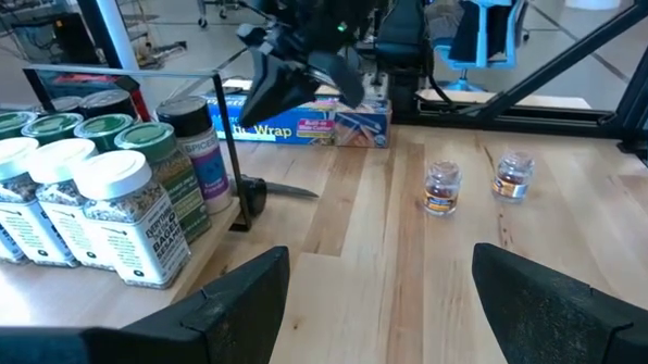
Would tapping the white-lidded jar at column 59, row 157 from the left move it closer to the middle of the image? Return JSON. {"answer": "yes"}
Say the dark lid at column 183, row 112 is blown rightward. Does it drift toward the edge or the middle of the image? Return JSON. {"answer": "the middle"}
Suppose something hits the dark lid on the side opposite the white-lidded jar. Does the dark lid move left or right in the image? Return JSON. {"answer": "left"}
